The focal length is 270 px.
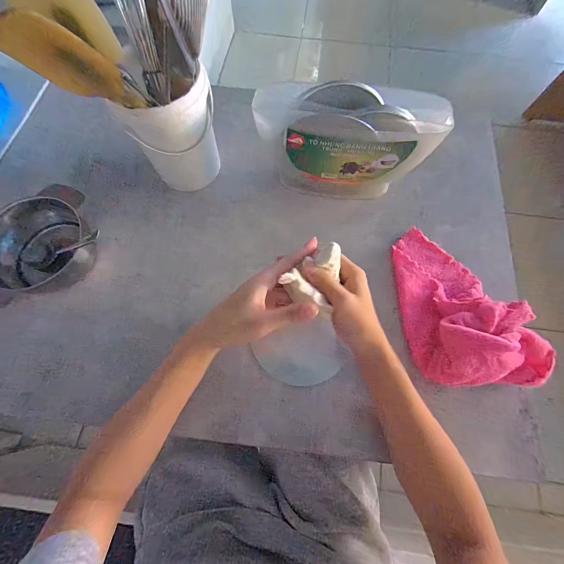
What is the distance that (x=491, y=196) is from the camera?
16.25 inches

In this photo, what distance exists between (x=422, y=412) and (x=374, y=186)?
0.314 m

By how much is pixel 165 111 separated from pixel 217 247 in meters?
0.172

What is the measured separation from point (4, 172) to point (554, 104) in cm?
145.1

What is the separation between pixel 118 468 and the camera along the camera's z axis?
0.248m

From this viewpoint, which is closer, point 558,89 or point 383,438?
point 383,438

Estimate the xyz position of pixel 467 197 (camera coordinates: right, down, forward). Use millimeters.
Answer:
(282, -128, 415)

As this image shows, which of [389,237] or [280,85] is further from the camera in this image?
[389,237]

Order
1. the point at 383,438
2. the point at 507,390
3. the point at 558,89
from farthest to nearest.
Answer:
the point at 558,89
the point at 507,390
the point at 383,438

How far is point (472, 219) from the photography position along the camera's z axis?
16.04 inches

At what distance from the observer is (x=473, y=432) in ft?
1.057

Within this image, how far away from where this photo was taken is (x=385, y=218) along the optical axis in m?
0.411

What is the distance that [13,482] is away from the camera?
0.509 m

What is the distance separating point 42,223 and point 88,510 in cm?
36.2

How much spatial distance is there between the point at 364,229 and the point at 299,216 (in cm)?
10.1

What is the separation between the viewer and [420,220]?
1.336ft

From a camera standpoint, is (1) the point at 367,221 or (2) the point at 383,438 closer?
(2) the point at 383,438

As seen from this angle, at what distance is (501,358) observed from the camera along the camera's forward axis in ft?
0.993

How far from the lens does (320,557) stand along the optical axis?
12.24 inches

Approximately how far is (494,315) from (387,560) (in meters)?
0.321

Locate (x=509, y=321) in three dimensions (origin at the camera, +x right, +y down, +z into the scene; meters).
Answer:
(0.264, 0.046, 0.315)

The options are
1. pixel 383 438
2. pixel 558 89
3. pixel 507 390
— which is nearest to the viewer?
pixel 383 438

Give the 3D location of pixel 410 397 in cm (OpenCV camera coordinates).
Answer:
(13.3, 12.0, 28.2)
